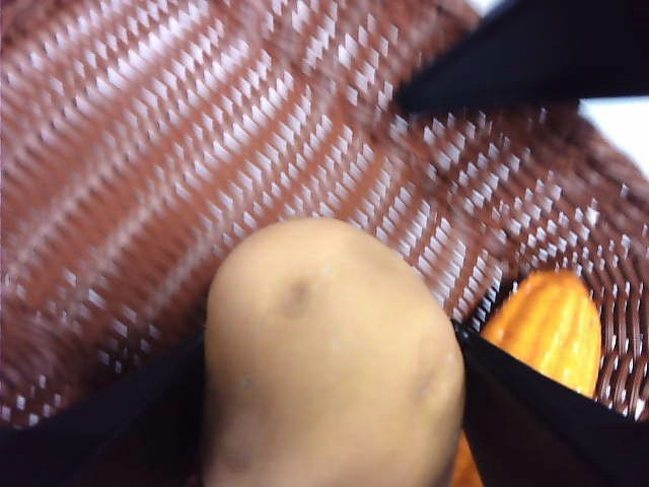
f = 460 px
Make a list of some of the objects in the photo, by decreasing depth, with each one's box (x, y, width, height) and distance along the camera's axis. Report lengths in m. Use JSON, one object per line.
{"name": "brown woven basket", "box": [0, 0, 649, 425], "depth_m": 0.177}
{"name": "orange gourd", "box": [452, 270, 149, 217], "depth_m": 0.161}

